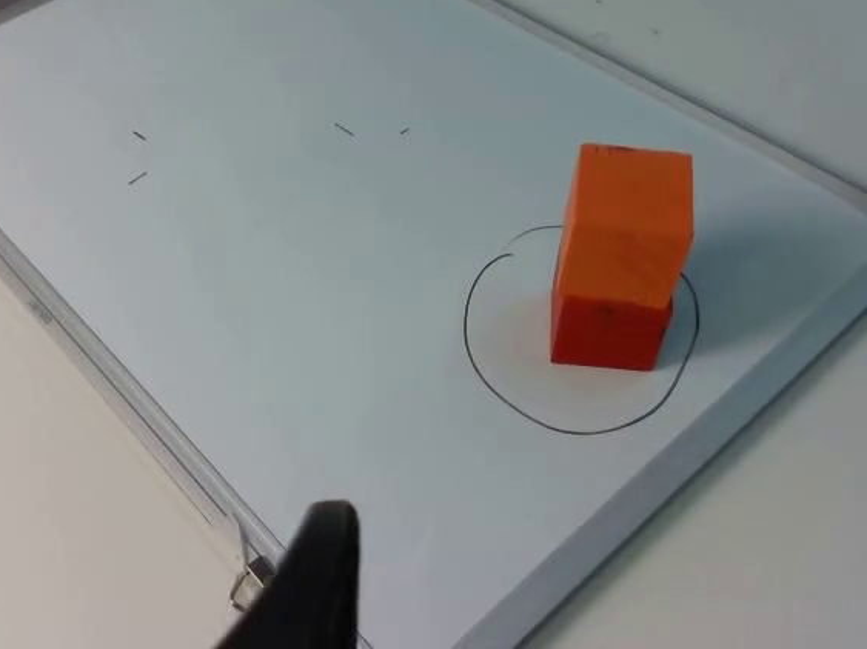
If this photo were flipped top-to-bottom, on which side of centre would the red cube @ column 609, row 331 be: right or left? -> right
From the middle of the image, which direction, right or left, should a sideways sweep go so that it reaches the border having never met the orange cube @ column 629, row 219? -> left
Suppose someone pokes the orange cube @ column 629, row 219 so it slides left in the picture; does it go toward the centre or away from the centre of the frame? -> toward the centre
